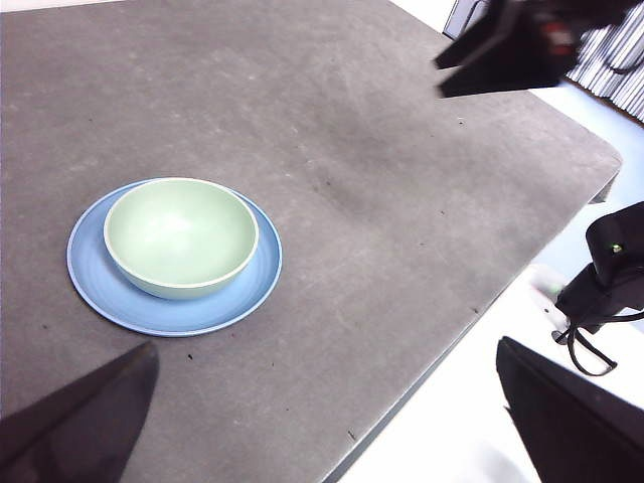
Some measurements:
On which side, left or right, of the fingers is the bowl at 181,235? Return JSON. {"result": "left"}
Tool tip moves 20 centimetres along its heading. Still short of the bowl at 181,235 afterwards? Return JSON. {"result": true}
